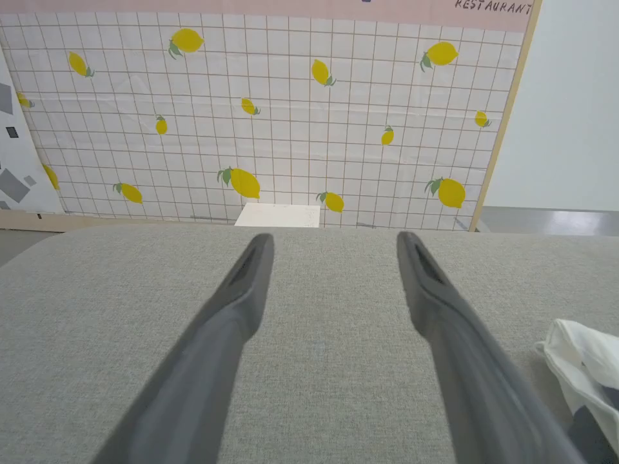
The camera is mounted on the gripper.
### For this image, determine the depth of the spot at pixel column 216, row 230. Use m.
~0.420m

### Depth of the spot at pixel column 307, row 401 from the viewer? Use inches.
~8.4in

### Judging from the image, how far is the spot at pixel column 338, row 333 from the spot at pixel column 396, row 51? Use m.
~0.713m

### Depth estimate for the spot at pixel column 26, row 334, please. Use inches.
~10.6in

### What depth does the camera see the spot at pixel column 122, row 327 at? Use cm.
~27.3cm

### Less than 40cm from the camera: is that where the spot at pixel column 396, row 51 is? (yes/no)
no

